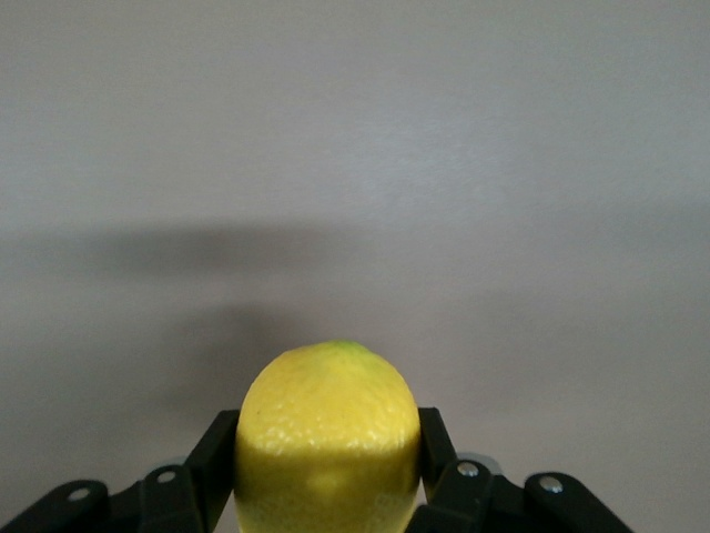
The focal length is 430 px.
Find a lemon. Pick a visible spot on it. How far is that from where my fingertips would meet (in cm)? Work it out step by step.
Where the fingertips would meet: at (329, 424), depth ≈ 16.4 cm
Lemon: at (326, 446), depth ≈ 11.6 cm
Forward = object depth - fingertip depth = 11.6 - 16.4 = -4.8 cm
Right of the fingertips ≈ 0.2 cm
Down from the fingertips ≈ -1.2 cm
Straight-line distance = sqrt(forward^2 + right^2 + down^2) = sqrt((-4.8)^2 + 0.2^2 + (-1.2)^2) = 5.0 cm
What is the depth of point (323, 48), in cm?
24.7
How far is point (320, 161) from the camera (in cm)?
25.7
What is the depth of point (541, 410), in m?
0.293
